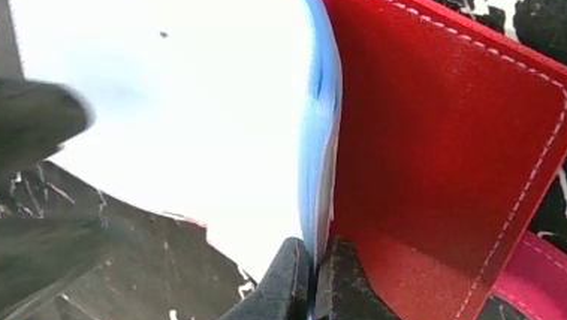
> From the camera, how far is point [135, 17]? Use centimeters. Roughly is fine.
The depth is 17 centimeters.
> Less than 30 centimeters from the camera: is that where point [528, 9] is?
yes
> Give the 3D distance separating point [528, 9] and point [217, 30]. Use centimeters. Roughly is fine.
They're about 7 centimeters apart.
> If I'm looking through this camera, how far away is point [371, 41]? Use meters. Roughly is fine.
0.14 meters from the camera.
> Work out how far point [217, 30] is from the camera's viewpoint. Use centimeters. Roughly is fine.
About 16 centimeters from the camera.
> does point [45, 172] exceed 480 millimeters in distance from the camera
no
